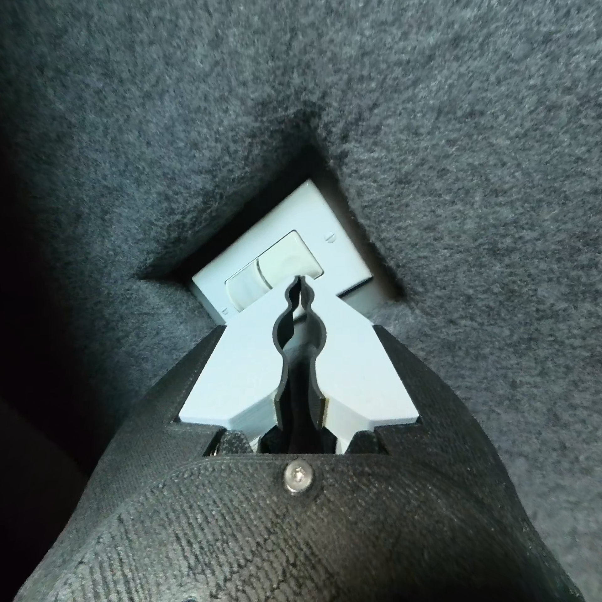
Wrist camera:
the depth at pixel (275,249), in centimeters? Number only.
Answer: 15.7
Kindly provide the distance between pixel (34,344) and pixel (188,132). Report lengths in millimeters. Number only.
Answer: 239
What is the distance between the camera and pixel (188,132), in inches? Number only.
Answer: 4.7
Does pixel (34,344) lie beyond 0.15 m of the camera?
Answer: Yes.
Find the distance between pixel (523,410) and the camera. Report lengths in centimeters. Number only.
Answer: 12.2
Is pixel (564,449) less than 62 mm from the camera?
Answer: No.
